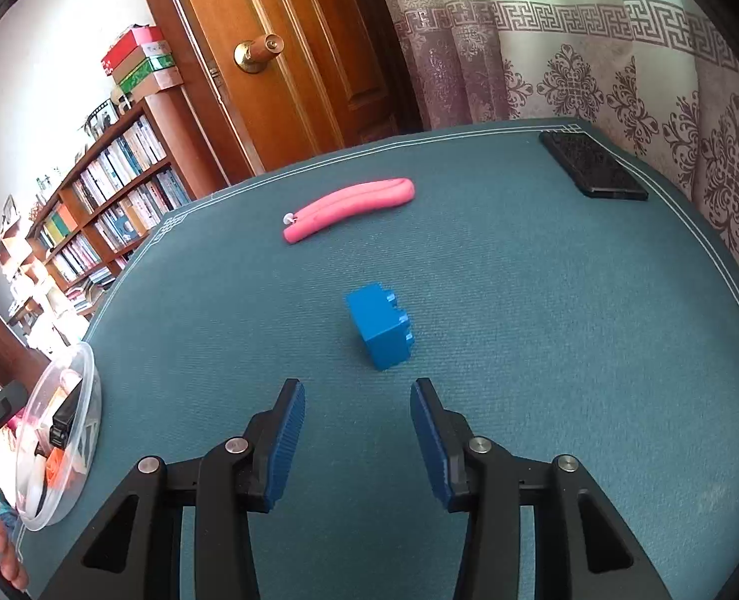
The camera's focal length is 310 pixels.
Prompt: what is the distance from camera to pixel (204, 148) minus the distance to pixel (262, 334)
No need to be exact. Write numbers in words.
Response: eighty centimetres

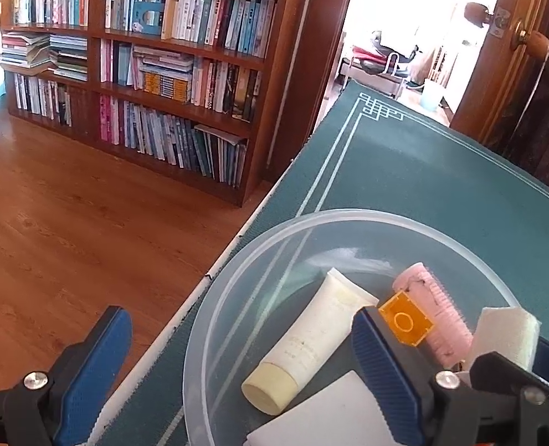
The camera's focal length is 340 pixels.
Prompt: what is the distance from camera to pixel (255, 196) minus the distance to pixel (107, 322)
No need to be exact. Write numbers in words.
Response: one hundred thirty-three centimetres

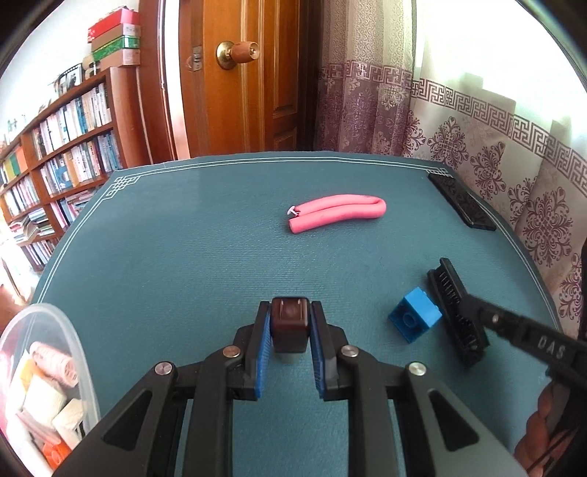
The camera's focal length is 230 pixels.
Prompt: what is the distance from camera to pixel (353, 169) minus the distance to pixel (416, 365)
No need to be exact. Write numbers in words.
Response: thirty centimetres

